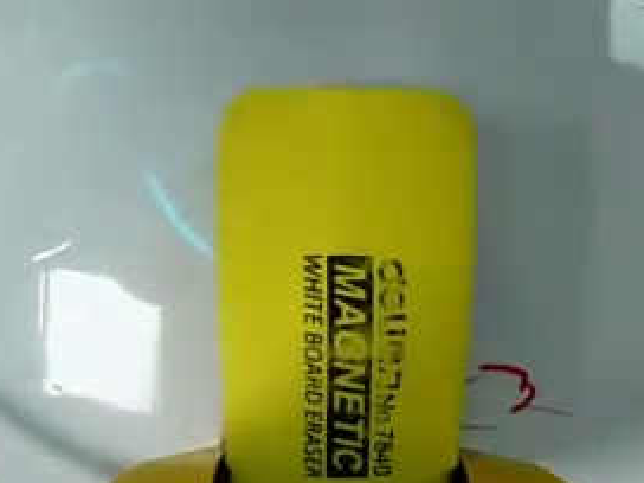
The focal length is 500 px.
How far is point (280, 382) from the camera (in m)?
0.085
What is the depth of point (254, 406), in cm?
8.5
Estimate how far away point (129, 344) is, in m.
0.119
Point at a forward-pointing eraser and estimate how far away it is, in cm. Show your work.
Location: (349, 301)
Endpoints: (221, 338), (472, 338)
Apparent size = 472 - 221 = 251 px
True size ≈ 4.5 cm
Depth = focal length × true size / apparent size = 500 × 4.5 / 251 = 9.0 cm
